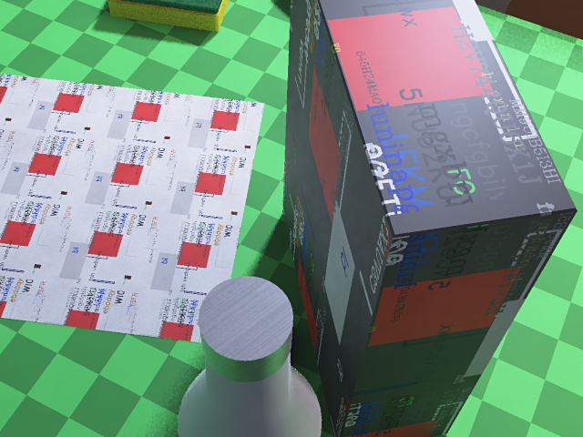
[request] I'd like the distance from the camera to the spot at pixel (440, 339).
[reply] Around 34.1cm.
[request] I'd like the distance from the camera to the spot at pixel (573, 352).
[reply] Around 49.5cm.
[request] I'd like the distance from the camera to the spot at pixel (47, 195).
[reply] Around 55.2cm.
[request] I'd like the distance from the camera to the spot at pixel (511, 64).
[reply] Around 64.3cm.
